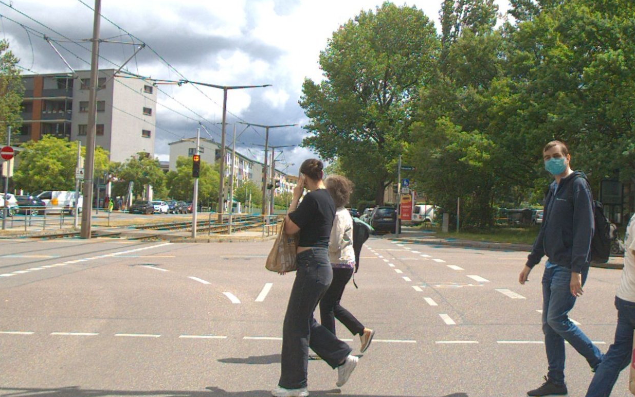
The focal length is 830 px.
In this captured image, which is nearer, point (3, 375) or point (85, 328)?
point (3, 375)

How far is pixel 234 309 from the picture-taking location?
37.7 feet

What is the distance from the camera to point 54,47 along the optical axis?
3150 cm

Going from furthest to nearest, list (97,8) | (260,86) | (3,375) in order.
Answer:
(260,86)
(97,8)
(3,375)

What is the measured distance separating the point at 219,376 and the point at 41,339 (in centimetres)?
270

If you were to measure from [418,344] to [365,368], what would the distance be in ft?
7.83

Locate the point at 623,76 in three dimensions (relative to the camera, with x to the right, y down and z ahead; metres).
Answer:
(12.60, -4.78, 33.28)

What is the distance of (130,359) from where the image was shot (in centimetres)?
788

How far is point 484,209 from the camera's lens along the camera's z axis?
1899 inches

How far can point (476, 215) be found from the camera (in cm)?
4705

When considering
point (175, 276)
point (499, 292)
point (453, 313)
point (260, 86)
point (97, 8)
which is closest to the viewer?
point (453, 313)

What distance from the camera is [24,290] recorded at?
1370 cm

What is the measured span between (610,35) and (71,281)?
1015 inches

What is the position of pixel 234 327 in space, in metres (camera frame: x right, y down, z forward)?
(-0.96, 1.44, 9.81)

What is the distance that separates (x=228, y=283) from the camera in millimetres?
15280

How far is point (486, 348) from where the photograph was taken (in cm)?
849

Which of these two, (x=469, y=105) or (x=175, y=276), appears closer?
(x=175, y=276)

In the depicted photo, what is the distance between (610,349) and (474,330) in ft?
14.4

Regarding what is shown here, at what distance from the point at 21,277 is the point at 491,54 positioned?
115 feet

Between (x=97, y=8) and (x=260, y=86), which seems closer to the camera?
(x=97, y=8)

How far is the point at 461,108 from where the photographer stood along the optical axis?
45946 millimetres

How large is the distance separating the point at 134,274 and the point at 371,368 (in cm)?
1117

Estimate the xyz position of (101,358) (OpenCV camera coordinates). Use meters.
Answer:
(-2.01, 1.43, 7.98)
